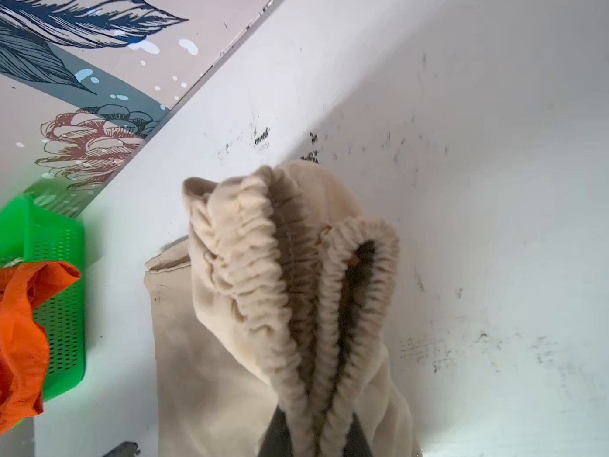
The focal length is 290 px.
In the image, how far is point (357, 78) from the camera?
0.314m

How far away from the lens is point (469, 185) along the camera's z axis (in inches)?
9.57

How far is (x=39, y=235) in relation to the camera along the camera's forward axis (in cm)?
54.0

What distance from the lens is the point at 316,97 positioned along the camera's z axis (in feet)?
1.118

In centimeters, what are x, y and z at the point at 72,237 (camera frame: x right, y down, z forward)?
(-45.5, 1.6, 59.5)

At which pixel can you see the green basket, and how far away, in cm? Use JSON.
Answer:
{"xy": [47, 230], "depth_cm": 55.4}

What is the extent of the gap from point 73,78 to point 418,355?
0.575 meters

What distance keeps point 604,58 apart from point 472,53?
0.292ft

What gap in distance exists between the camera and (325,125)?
330 mm

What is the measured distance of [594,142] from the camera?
0.665ft

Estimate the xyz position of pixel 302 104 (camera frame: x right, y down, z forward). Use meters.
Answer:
(-0.002, -0.137, 0.351)

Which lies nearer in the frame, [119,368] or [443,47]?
[443,47]

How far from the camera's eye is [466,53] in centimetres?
25.6

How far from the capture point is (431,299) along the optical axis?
25.0 cm

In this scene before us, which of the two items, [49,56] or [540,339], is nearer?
[540,339]

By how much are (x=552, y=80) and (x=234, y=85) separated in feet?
1.179

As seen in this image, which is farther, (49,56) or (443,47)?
(49,56)

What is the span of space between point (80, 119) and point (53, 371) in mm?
403
